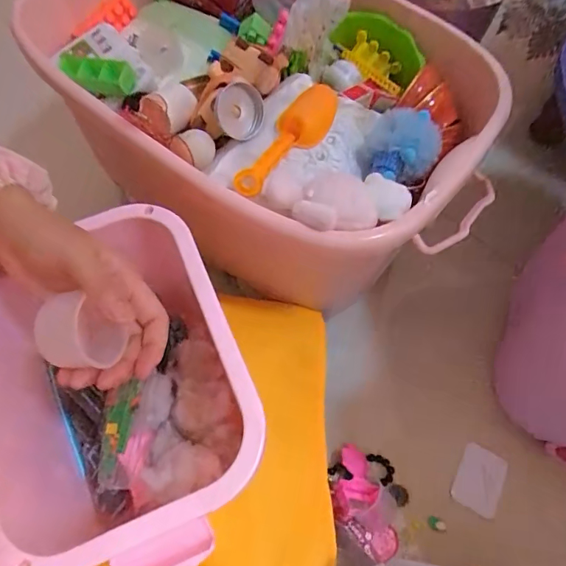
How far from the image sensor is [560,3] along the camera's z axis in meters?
0.66

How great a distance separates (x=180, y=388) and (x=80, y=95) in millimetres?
300

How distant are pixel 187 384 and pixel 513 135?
69.0cm

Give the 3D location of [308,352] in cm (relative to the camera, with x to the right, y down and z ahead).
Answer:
(2.8, 7.9, 51.6)

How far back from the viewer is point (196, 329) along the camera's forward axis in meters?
0.42

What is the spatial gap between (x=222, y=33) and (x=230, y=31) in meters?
0.01

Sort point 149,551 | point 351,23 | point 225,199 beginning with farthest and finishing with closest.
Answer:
point 351,23 > point 225,199 > point 149,551

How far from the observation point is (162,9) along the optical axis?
1.964ft

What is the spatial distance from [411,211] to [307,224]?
9.2 cm

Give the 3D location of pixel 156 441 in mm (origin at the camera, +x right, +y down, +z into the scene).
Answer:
(-108, 135, 381)

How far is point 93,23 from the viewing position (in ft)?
1.79

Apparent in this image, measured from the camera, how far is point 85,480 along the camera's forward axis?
38.5cm

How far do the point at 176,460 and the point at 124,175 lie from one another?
30.4 cm

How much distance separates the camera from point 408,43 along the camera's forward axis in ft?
1.62

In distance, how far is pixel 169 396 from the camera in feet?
1.32

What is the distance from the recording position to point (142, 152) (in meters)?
0.43

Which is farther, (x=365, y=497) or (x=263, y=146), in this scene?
(x=365, y=497)

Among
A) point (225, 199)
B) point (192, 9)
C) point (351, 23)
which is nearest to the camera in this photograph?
point (225, 199)

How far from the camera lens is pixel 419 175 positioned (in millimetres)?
462

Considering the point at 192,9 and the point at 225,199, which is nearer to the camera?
the point at 225,199

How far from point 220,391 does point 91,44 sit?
0.44 meters

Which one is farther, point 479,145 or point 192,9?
point 192,9

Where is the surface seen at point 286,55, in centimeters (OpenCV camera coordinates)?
(0.3, -25.4, 50.0)
